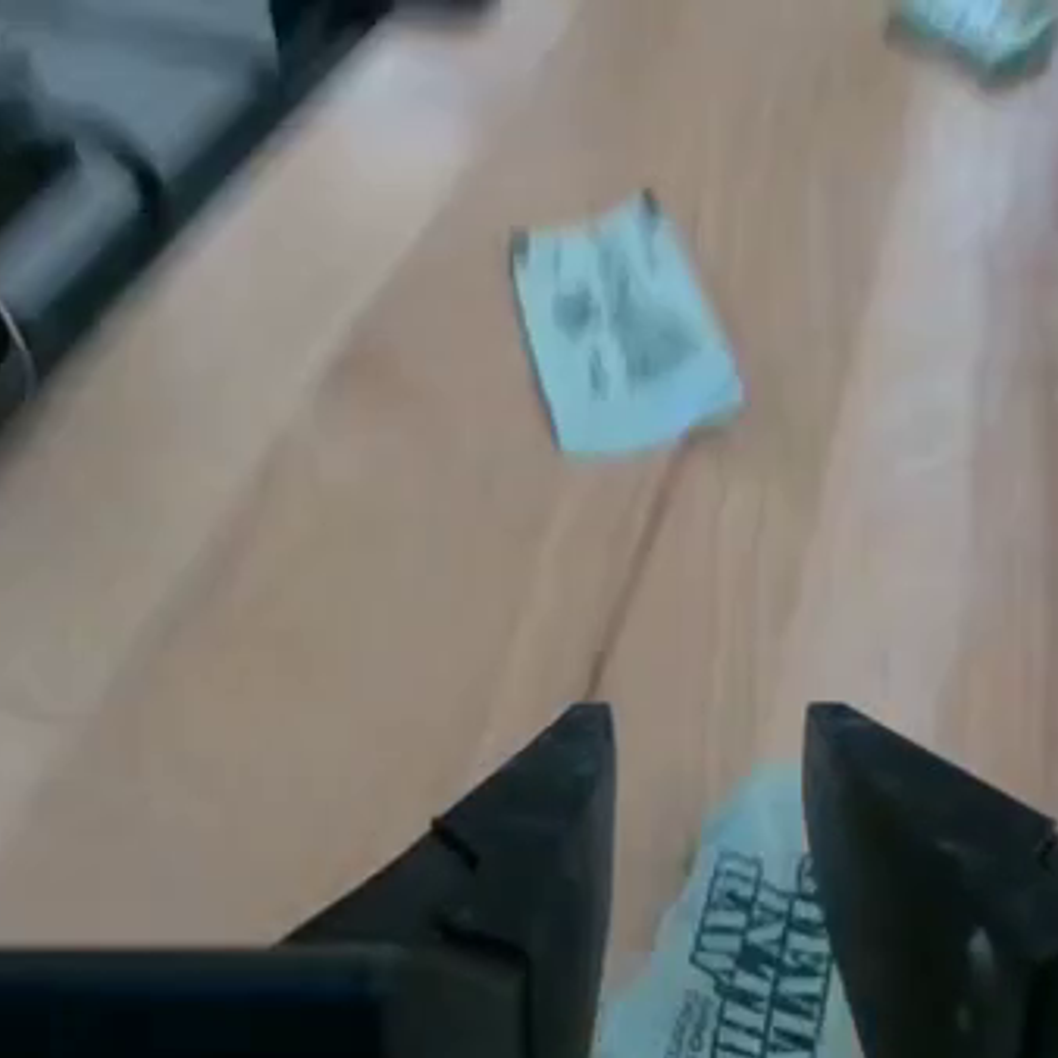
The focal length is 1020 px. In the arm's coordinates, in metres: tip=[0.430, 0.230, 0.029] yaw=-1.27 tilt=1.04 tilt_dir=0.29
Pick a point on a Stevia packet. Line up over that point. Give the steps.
Stevia packet: at (718, 971)
Spot straight below the gripper: (684, 855)
Offset right in the picture ~ 0.003 m
Offset up in the picture ~ -0.014 m
Picture right, in the arm's axes = (cos(yaw), sin(yaw)) = (cos(-1.27), sin(-1.27)) = (0.296, -0.955)
Picture up, in the arm's axes = (-sin(yaw), cos(yaw)) = (0.955, 0.296)
Move = offset right * picture right + offset up * picture up = 0.003 * (0.296, -0.955) + (-0.014) * (0.955, 0.296) = (-0.012, -0.007) m
Goal = tip + move = (0.430, 0.230) + (-0.012, -0.007) = (0.418, 0.223) m
Length of the move = sqrt((-0.012)**2 + (-0.007)**2) = 0.014 m
Lined up before moving (within 0.02 m)? 0.014 < 0.02, so yes
